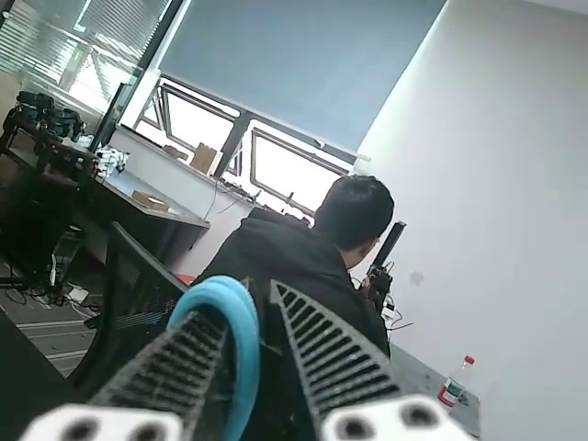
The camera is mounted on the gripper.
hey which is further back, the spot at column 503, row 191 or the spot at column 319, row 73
Looks like the spot at column 319, row 73.
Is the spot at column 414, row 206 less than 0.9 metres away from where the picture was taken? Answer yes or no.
no
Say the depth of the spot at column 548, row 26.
Maybe 1.96 metres.
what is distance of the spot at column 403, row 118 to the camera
Depth: 2.14 metres.
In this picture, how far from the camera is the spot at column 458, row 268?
Its depth is about 1.93 metres.
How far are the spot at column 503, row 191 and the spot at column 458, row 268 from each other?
Close to 0.41 metres.
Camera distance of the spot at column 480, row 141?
Maybe 1.99 metres.
